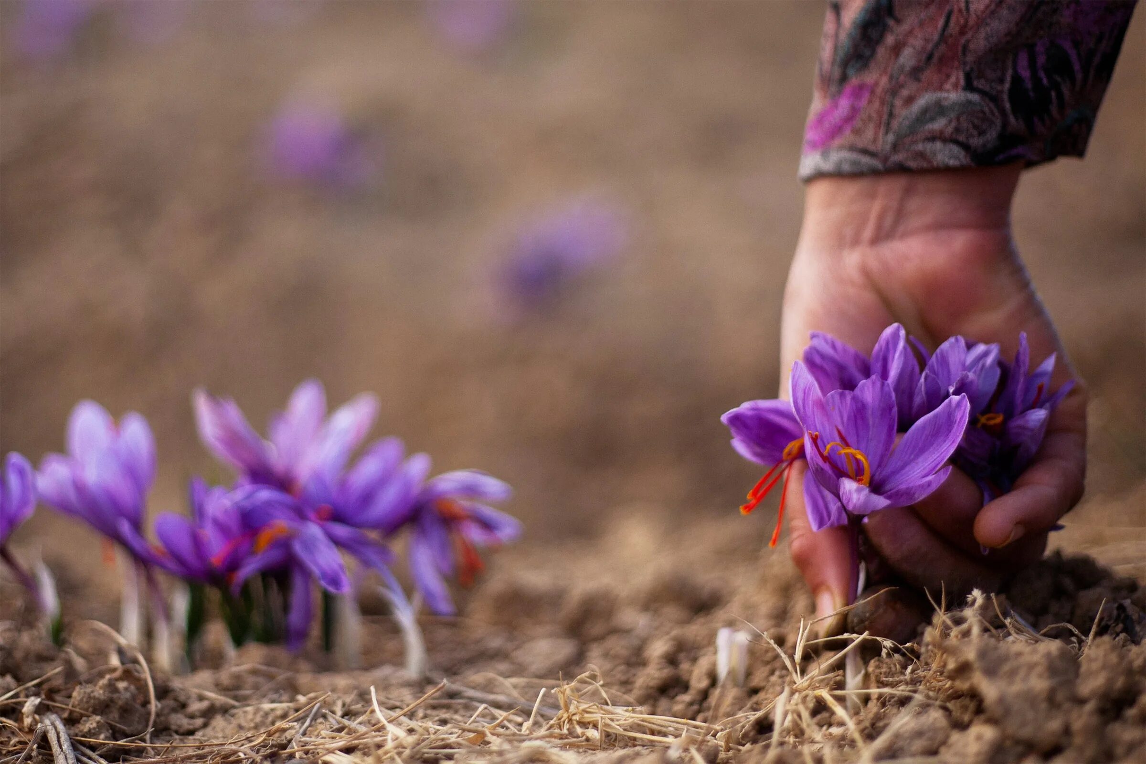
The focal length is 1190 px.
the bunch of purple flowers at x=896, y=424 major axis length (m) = 0.084
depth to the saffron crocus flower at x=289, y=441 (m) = 0.382
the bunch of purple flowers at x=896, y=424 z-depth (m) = 0.292
